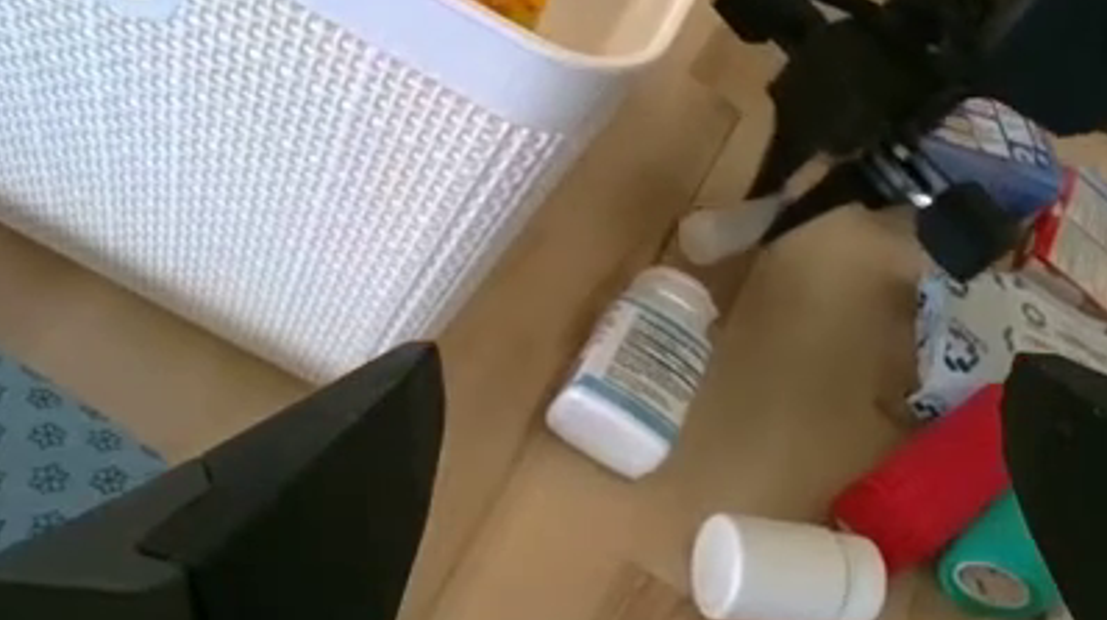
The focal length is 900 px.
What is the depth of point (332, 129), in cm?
21.2
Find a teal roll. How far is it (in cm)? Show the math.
Pixel: (997, 576)
Opposite edges: (972, 526), (1012, 617)
Span in the image = √((1012 − 972)² + (617 − 526)²) = 99 px
Actual span ≈ 4.2 cm
Distance from the camera = focal length × actual span ÷ span in the image = 900 × 4.2 ÷ 99 = 38.2 cm
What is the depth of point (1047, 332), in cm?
41.7
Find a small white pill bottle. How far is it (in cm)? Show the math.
Pixel: (618, 410)
Opposite edges: (594, 456), (695, 281)
Span in the image = √((695 − 594)² + (456 − 281)²) = 202 px
Actual span ≈ 8.1 cm
Distance from the camera = focal length × actual span ÷ span in the image = 900 × 8.1 ÷ 202 = 36.1 cm
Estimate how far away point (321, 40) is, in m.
0.192
